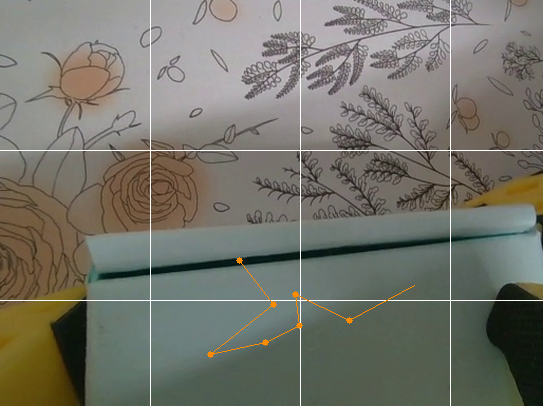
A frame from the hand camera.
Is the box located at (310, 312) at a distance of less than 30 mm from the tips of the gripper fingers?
yes

